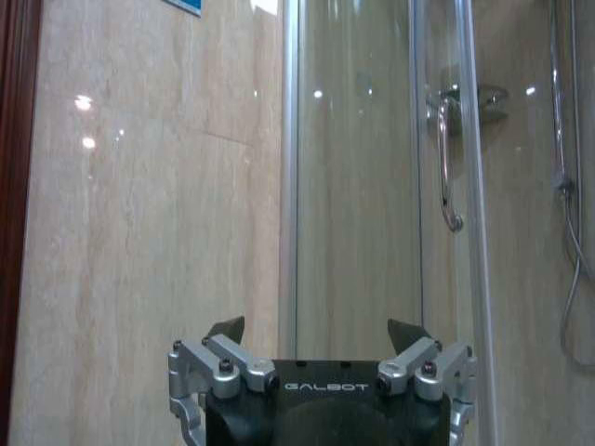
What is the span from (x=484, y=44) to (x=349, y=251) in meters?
1.05

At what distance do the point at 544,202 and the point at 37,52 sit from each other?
140.7 centimetres

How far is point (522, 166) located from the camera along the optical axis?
43.50 inches

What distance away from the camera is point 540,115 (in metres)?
1.07

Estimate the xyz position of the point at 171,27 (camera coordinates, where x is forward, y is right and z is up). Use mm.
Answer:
(671, -294, 331)

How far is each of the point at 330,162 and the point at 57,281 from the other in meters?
0.56

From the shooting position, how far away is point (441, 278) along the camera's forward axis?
1.550 feet

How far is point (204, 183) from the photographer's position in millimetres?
687

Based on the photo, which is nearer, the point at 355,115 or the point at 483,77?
the point at 355,115

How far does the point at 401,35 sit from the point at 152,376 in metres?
0.69

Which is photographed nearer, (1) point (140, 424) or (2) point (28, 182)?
(2) point (28, 182)

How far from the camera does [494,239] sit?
3.799 feet

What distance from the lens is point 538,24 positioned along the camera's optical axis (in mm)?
1087

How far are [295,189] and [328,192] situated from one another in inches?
4.30

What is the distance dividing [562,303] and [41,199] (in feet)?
4.59

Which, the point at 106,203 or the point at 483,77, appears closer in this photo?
the point at 106,203

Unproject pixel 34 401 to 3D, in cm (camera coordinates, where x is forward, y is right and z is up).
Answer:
(50.0, -44.7, -22.1)

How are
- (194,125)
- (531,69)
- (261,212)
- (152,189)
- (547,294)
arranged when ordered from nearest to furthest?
1. (152,189)
2. (194,125)
3. (261,212)
4. (547,294)
5. (531,69)

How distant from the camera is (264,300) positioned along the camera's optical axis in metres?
0.75

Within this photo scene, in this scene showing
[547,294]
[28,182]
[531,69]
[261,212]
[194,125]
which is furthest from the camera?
[531,69]

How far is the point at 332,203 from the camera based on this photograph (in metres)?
0.69

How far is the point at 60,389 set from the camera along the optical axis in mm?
520

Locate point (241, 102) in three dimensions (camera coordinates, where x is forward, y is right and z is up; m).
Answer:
(0.753, -0.154, 0.230)
